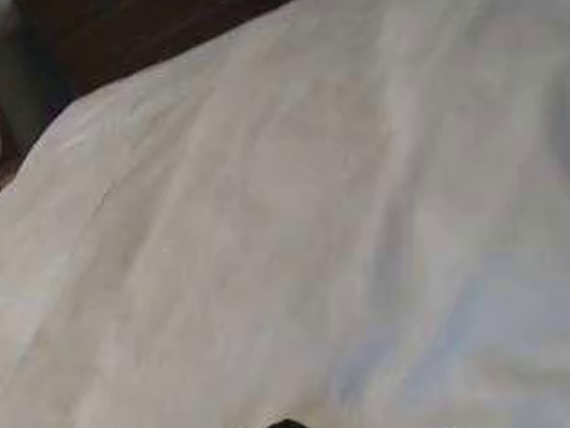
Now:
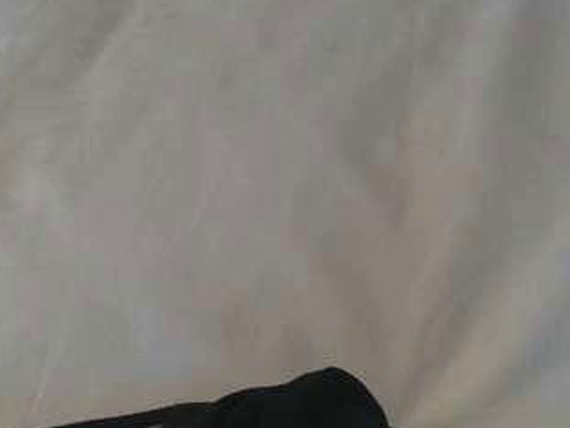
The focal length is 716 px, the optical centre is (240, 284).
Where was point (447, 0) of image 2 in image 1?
[348, 219]
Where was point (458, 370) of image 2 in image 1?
[356, 420]
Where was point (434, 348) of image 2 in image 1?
[345, 412]
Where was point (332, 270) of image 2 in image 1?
[293, 381]
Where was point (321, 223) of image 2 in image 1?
[286, 357]
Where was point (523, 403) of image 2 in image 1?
out of view
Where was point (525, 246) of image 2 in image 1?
[386, 356]
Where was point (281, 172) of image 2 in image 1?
[262, 331]
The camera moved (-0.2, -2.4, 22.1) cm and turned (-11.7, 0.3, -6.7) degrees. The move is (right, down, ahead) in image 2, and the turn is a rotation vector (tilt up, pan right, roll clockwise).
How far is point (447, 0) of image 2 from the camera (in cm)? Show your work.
Match in image 1: (348, 219)
Lens distortion: small
Corrected for the turn = (348, 219) rotated by (11.7, -0.3, 6.7) degrees = (364, 81)
Disparity in x = 364 - 447 = -83 px
Pixels from centre = 364 - 240 = 124 px
Depth = (focal length * move right - pixels from centre * move ahead) / disparity = (716 * (-0.2) - 124 * 22.1) / (-83) = (-143.2 - 2740.4) / (-83) = -2883.6 / (-83) = 34.7 cm
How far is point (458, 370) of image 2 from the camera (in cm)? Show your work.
Match in image 1: (356, 420)
Lens distortion: small
Corrected for the turn = (356, 420) rotated by (11.7, -0.3, 6.7) degrees = (342, 285)
Disparity in x = 342 - 458 = -116 px
Pixels from centre = 342 - 240 = 102 px
Depth = (focal length * move right - pixels from centre * move ahead) / disparity = (716 * (-0.2) - 102 * 22.1) / (-116) = (-143.2 - 2254.2) / (-116) = -2397.4 / (-116) = 20.7 cm
